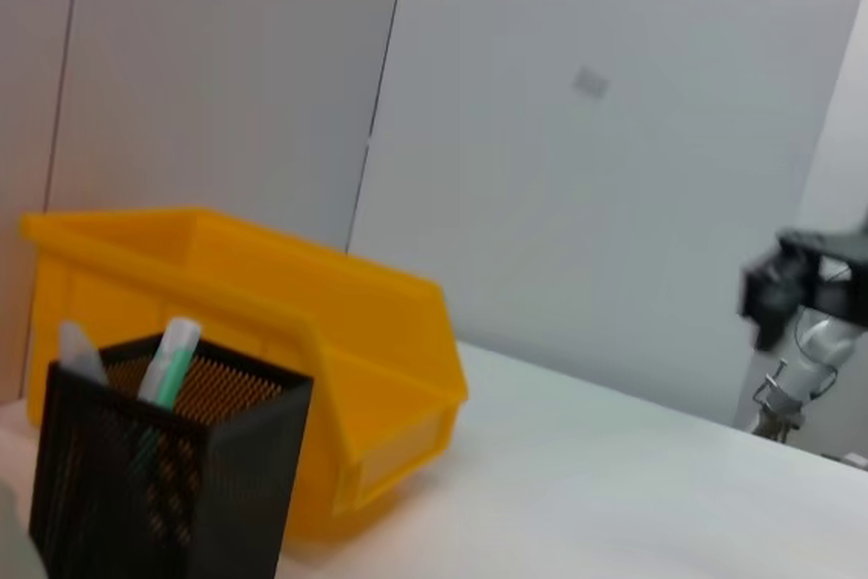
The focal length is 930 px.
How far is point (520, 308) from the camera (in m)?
0.904
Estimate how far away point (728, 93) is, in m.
0.828
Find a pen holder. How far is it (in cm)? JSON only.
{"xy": [156, 499], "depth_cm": 33.7}
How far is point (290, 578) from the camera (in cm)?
44.3
